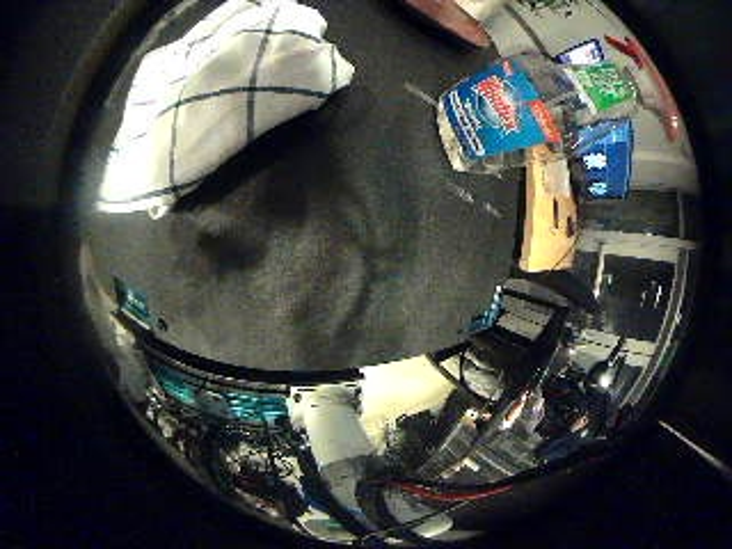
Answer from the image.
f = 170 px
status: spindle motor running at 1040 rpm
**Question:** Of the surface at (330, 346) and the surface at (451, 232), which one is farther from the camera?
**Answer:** surface at (451, 232)

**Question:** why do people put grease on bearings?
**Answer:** grease cuts down friction and wear so the bearing turns smoothly and lasts longer.

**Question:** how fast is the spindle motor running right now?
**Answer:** the spindle motor is running at 1040 rpm.

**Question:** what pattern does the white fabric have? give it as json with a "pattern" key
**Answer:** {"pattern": "dark grid lines"}

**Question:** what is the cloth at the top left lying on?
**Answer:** a dark grey surface

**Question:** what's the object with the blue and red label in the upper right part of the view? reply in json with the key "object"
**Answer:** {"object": "clear bottle"}

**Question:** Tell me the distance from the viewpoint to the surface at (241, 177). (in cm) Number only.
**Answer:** 10.3

